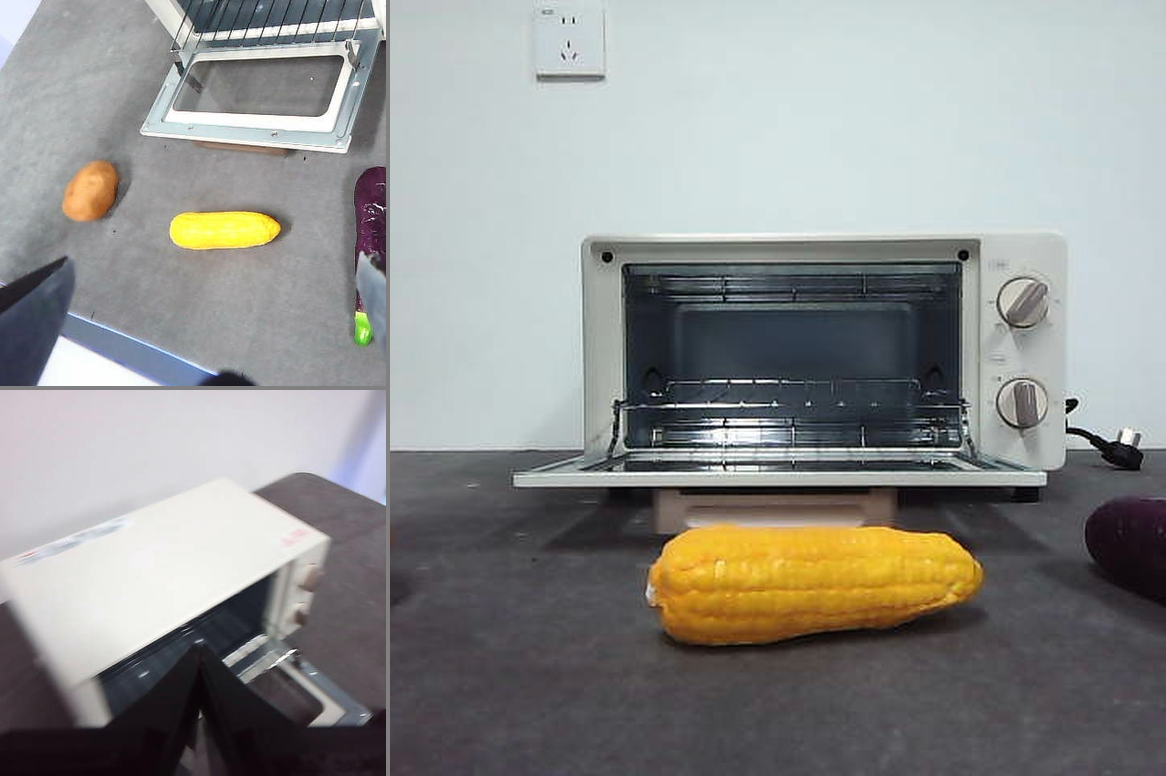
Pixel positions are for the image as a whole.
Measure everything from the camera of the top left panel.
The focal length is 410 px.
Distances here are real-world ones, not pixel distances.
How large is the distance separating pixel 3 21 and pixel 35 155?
97.3 cm

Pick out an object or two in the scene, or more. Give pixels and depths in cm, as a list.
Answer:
- eggplant (378,219): 37.1 cm

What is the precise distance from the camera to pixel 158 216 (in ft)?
1.817

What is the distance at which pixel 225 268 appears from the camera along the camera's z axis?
47.3 cm

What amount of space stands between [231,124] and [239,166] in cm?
5.7

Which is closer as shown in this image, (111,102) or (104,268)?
(104,268)

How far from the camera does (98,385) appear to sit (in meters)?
0.498

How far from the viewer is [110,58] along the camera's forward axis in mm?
763

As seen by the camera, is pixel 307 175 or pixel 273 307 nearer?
pixel 273 307

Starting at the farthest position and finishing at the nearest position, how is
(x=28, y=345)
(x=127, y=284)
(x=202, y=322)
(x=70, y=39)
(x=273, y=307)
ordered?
(x=70, y=39) > (x=127, y=284) > (x=202, y=322) > (x=273, y=307) > (x=28, y=345)

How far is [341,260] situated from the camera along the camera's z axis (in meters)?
0.411

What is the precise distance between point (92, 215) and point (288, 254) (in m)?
0.280

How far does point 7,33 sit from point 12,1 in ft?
0.703

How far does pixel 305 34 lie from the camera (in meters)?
0.503

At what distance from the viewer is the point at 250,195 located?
0.497 meters

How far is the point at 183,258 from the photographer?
0.507 m

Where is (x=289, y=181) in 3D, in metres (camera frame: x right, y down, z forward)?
(0.114, -0.014, 0.478)

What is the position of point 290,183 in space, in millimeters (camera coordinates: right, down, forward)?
(114, -11, 475)
